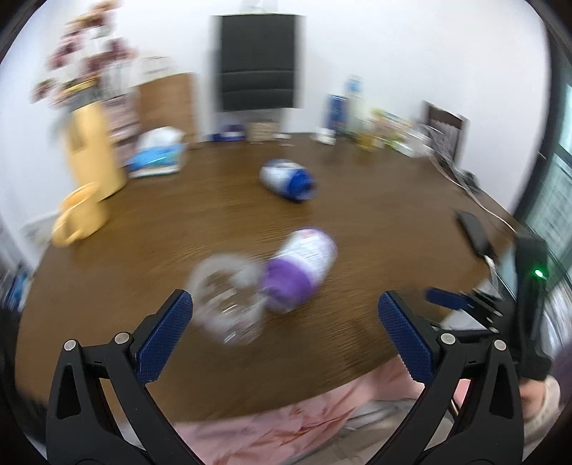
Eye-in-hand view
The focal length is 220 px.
estimated depth of pixel [192, 64]: 0.532m
pixel [192, 350] distance from lens: 0.205m
pixel [162, 199] depth from viewpoint: 0.426m
camera depth of pixel [266, 117]: 0.667m
